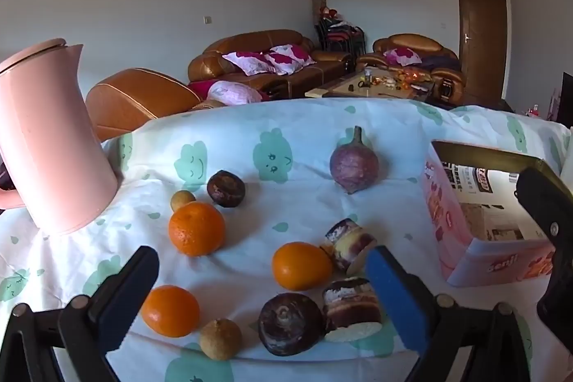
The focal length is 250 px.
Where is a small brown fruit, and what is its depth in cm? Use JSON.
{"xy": [226, 189], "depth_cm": 23.4}
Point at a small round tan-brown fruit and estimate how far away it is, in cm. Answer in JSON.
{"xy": [219, 341], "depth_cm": 11.7}
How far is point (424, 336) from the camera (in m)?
0.05
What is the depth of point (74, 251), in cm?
20.4
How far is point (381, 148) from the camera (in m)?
0.26
